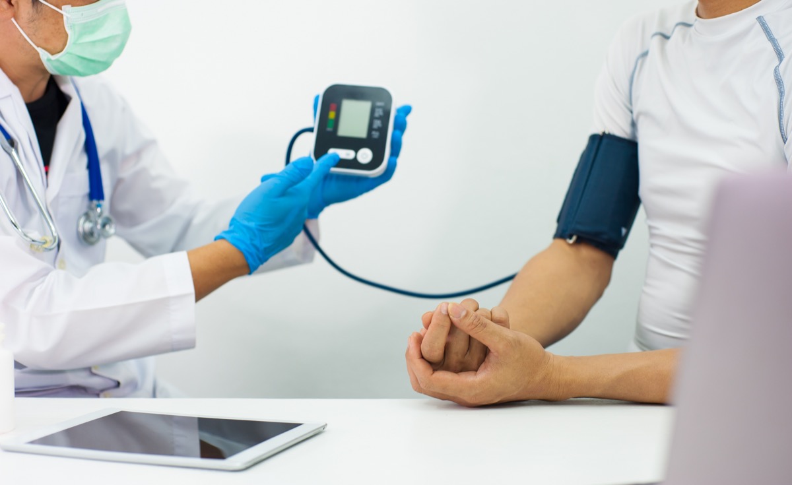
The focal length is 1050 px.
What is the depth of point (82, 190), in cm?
139.6
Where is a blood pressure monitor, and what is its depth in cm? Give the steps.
Pixel: (355, 129)
Edges: (349, 86), (360, 174)
Apparent span = sqrt((360 - 349)^2 + (174 - 86)^2) = 89 px
Real span: about 12.0 cm
Distance from the camera = focal length * real span / apparent span = 1050 * 12.0 / 89 = 141.6 cm
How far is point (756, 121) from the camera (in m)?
1.149
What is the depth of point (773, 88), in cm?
113.4
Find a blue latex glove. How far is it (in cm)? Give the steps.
Pixel: (276, 209)
Edges: (240, 251), (333, 154)
Apparent span = sqrt((333 - 240)^2 + (251 - 154)^2) = 134 px
Real span: about 17.3 cm
Distance from the camera = focal length * real span / apparent span = 1050 * 17.3 / 134 = 135.6 cm
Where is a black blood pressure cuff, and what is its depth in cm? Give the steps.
Pixel: (602, 194)
Edges: (590, 243), (617, 137)
Apparent span = sqrt((617 - 590)^2 + (243 - 137)^2) = 109 px
Real span: about 13.6 cm
Distance from the camera = focal length * real span / apparent span = 1050 * 13.6 / 109 = 131.0 cm
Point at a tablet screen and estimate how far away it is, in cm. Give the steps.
Pixel: (167, 435)
Edges: (30, 442), (298, 425)
Apparent span = sqrt((298 - 30)^2 + (442 - 425)^2) = 269 px
Real span: about 24.0 cm
Distance from the camera = focal length * real span / apparent span = 1050 * 24.0 / 269 = 93.7 cm
